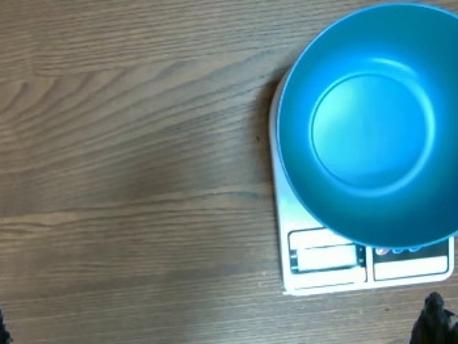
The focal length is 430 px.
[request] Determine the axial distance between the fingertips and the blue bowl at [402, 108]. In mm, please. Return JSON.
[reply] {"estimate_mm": 274}
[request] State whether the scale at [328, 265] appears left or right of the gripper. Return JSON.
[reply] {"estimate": "right"}
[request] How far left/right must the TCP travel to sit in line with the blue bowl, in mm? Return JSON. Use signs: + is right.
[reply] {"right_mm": 156}
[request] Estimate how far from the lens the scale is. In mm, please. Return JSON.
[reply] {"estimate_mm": 380}
